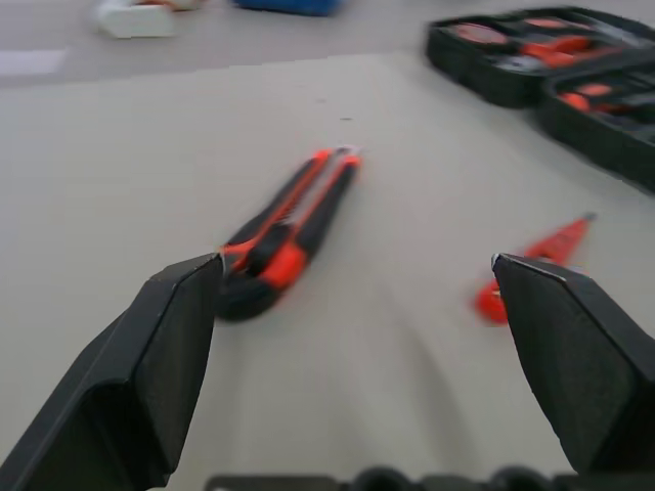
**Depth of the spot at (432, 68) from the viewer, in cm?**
35.0

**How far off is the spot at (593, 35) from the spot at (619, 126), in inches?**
6.5

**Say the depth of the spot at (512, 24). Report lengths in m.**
0.363

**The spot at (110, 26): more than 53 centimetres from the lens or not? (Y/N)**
N

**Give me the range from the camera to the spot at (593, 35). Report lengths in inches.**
14.3

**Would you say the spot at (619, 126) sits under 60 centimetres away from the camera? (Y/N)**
Y

